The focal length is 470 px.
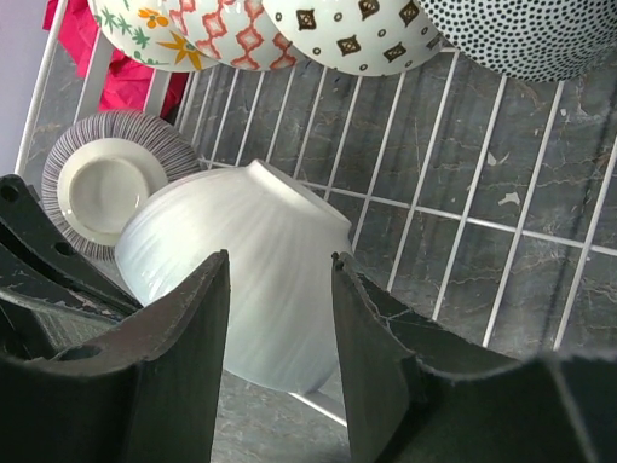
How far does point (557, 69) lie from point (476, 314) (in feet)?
0.446

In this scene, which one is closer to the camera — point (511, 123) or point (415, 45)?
point (415, 45)

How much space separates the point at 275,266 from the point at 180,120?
0.942 ft

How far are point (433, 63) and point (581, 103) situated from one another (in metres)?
0.088

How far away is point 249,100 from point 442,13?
230mm

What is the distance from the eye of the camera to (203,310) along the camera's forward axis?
10.0 centimetres

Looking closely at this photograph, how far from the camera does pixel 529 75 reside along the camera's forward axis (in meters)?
0.186

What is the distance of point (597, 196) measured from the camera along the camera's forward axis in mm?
239

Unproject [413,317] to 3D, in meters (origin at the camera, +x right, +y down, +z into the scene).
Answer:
(0.021, 0.017, 0.095)

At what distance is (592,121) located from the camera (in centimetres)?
24.3

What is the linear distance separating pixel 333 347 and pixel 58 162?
21.4cm

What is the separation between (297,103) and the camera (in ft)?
1.159

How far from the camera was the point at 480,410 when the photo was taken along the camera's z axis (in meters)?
0.047

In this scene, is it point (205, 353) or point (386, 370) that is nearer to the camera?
point (386, 370)

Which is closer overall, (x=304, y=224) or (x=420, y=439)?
(x=420, y=439)

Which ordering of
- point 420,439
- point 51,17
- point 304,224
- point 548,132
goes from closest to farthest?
point 420,439, point 304,224, point 548,132, point 51,17

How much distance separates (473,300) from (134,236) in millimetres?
184

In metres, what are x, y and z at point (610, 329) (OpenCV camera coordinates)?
(0.143, 0.046, 0.231)

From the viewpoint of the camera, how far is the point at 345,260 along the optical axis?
0.134m

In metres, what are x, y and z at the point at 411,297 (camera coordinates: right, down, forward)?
(0.062, 0.040, 0.288)

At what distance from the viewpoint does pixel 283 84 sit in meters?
0.363

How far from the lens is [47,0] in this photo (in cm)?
62.1

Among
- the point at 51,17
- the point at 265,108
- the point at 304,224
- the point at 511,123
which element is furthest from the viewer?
the point at 51,17
